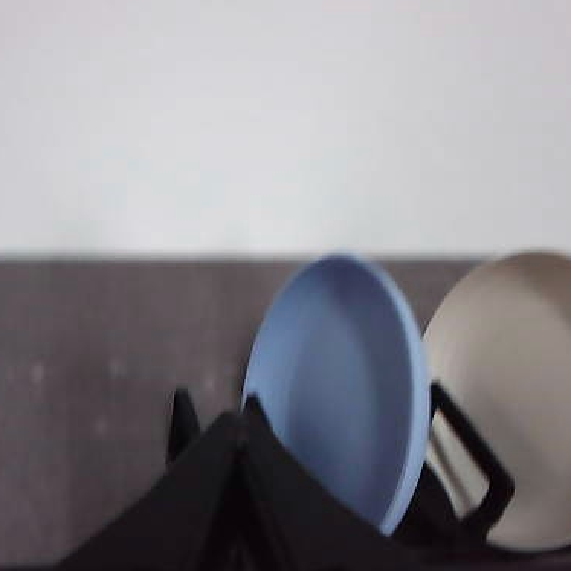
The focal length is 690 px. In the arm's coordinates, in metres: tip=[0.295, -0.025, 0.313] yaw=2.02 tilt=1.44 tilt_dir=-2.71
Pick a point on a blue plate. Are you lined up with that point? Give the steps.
Blue plate: at (338, 365)
Spot straight below the gripper: below the picture
Gap right in the picture ≈ 0.088 m
Gap up in the picture ≈ 0.288 m
Picture right, in the arm's axes = (cos(yaw), sin(yaw)) = (cos(2.02), sin(2.02)) = (-0.434, 0.901)
Picture up, in the arm's axes = (-sin(yaw), cos(yaw)) = (-0.901, -0.434)
Move = gap right × picture right + gap up × picture up = 0.088 × (-0.434, 0.901) + 0.288 × (-0.901, -0.434) = (-0.298, -0.046) m
Goal = tip + move = (0.295, -0.025) + (-0.298, -0.046) = (-0.003, -0.071) m
Distance to move = √((-0.298)² + (-0.046)²) = 0.302 m
Lined up (within 0.02 m)? 0.302 ≥ 0.02, so no
